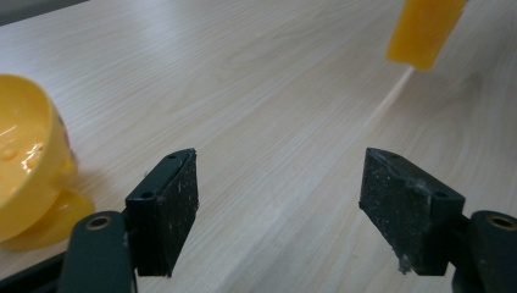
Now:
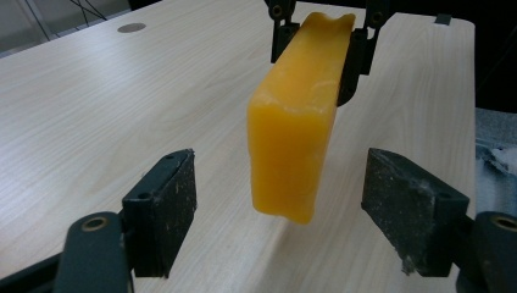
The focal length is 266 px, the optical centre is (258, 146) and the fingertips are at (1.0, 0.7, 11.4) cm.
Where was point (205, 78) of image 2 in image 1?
[271, 30]
